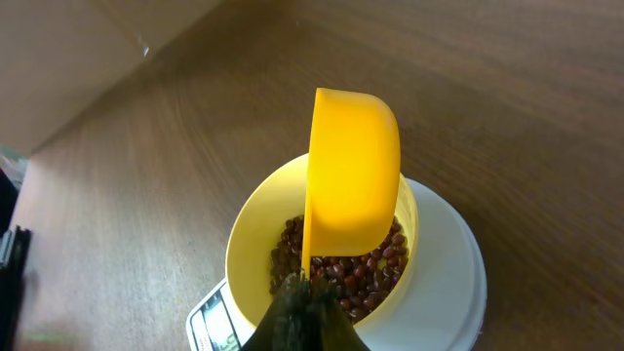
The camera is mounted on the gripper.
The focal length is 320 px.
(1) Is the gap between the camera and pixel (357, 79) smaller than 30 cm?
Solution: No.
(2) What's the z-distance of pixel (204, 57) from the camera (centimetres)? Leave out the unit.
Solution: 63.3
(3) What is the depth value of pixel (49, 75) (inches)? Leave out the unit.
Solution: 28.2
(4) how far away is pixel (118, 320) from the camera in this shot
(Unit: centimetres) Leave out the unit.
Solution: 32.5
